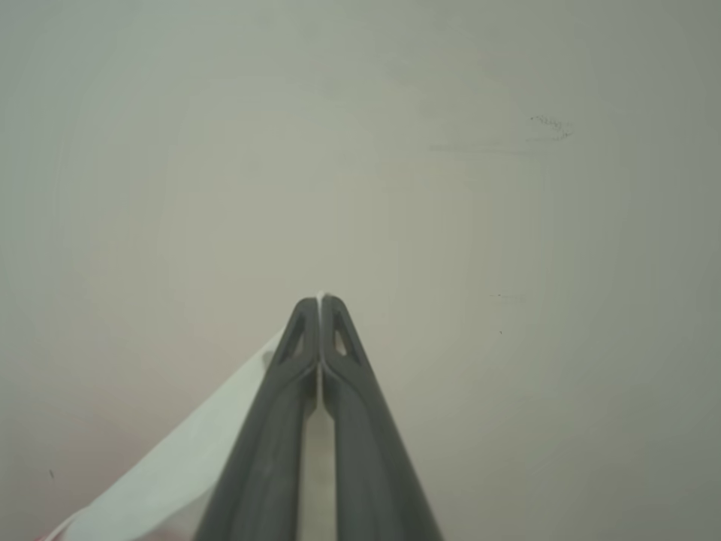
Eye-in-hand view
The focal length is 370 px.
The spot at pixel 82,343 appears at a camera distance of 42.3 cm.
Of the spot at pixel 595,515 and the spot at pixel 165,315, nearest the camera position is the spot at pixel 595,515.
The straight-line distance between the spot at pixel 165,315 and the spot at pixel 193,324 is 3.5 cm.
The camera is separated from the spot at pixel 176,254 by 40.2 cm.
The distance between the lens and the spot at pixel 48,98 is 40.9 cm.
